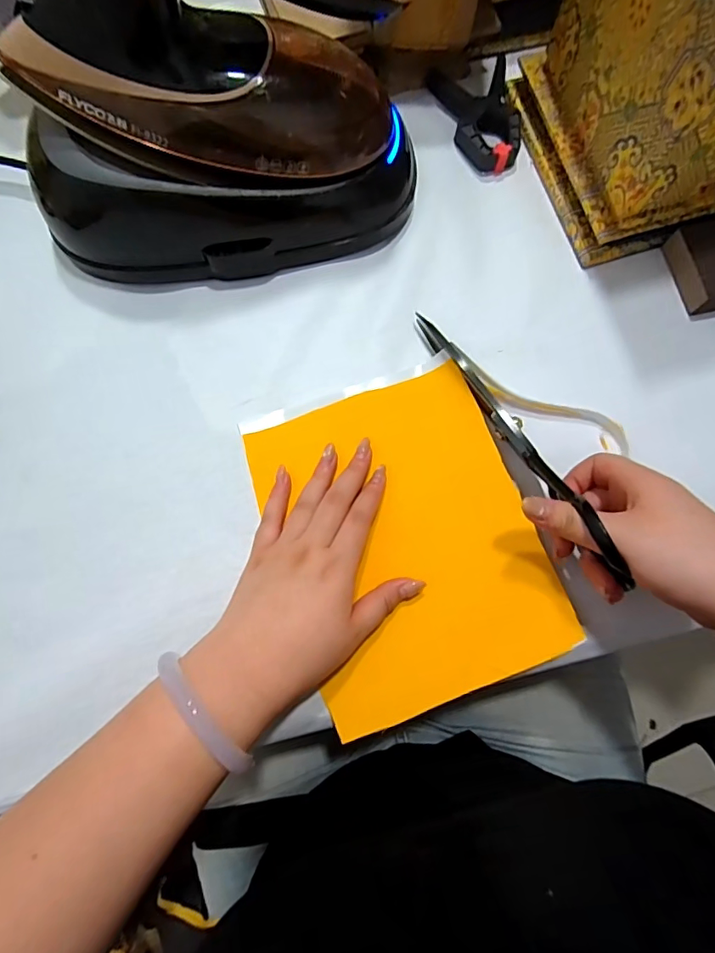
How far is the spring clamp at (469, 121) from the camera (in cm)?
44.1
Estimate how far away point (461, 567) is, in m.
0.36
